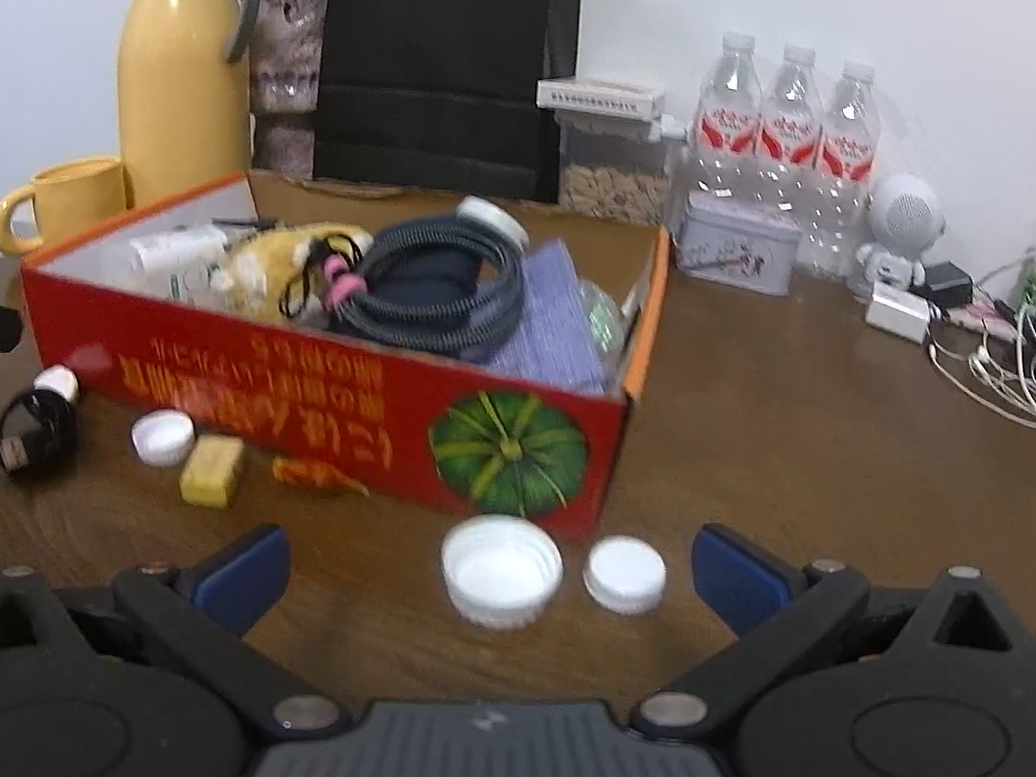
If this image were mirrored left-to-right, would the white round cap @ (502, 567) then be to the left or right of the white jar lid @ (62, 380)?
left
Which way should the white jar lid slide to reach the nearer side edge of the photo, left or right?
left
